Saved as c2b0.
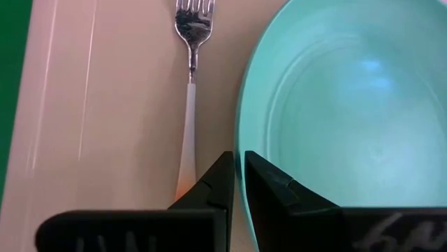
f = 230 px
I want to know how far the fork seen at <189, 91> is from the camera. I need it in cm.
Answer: 14 centimeters
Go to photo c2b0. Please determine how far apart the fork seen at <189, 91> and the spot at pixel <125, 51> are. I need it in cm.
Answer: 4 centimeters
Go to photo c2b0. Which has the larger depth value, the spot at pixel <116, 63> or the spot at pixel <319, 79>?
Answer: the spot at pixel <319, 79>
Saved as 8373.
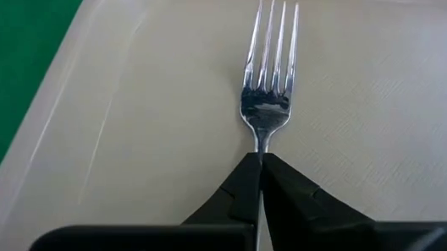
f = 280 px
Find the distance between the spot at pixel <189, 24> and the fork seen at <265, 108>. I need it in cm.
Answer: 8 centimeters
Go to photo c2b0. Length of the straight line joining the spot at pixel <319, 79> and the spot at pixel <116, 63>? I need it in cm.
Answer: 14 centimeters
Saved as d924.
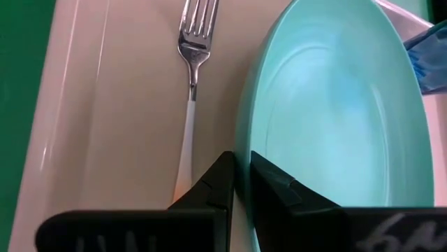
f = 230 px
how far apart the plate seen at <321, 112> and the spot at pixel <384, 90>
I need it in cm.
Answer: 7 centimeters
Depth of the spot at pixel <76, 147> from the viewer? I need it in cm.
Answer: 13 centimeters
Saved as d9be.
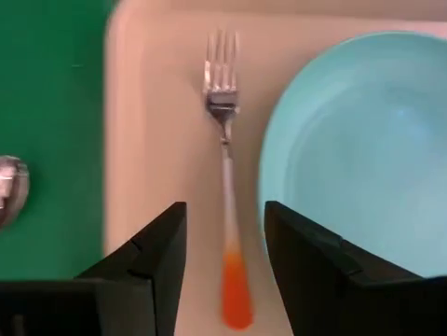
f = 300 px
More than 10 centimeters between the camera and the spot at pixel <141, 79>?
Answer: yep
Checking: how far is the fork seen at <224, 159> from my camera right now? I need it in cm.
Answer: 21 centimeters
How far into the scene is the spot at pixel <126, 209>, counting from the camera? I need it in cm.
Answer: 19 centimeters
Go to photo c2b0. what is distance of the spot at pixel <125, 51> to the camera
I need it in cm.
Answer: 14 centimeters
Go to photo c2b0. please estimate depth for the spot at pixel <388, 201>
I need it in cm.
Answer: 17 centimeters
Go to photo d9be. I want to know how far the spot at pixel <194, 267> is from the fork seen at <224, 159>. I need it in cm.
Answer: 7 centimeters
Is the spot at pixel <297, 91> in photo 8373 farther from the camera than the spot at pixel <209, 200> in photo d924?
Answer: yep
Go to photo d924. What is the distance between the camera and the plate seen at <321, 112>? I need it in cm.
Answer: 17 centimeters
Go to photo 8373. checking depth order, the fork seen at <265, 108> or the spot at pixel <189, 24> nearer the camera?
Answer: the fork seen at <265, 108>
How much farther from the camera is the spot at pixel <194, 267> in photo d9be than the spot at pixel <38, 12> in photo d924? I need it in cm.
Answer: 6 centimeters
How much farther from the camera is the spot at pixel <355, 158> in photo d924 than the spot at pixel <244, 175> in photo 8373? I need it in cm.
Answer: 10 centimeters
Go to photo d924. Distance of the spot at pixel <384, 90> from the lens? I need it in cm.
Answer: 19 centimeters
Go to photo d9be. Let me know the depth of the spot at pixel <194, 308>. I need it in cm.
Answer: 18 centimeters
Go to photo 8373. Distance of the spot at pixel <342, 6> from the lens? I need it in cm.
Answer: 17 centimeters
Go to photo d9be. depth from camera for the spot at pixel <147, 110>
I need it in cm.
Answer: 21 centimeters
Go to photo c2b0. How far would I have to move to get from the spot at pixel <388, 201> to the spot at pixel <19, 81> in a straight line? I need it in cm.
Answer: 25 centimeters
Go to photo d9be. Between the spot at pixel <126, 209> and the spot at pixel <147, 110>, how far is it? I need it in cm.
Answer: 7 centimeters
